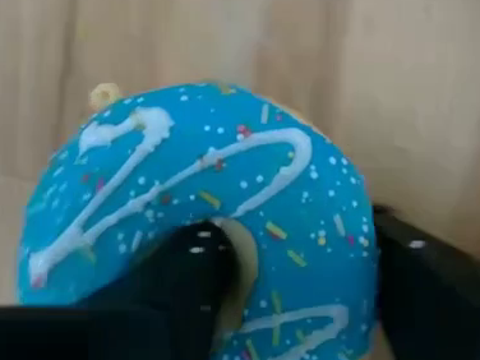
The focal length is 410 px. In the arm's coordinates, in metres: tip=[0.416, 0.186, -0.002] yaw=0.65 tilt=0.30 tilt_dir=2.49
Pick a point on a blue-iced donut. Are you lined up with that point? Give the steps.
Blue-iced donut: at (290, 207)
Spot straight below the gripper: (294, 221)
Gap right in the picture ≈ -0.001 m
Gap up in the picture ≈ 0.010 m
Picture right, in the arm's axes = (cos(yaw), sin(yaw)) = (cos(0.65), sin(0.65)) = (0.796, 0.605)
Picture up, in the arm's axes = (-sin(yaw), cos(yaw)) = (-0.605, 0.796)
Move = gap right * picture right + gap up * picture up = -0.001 * (0.796, 0.605) + 0.010 * (-0.605, 0.796) = (-0.007, 0.007) m
New position = tip + move = (0.416, 0.186) + (-0.007, 0.007) = (0.409, 0.193) m
Length of the move = sqrt((-0.007)^2 + 0.007^2) = 0.010 m
Lined up (within 0.02 m)? 0.010 < 0.02, so yes
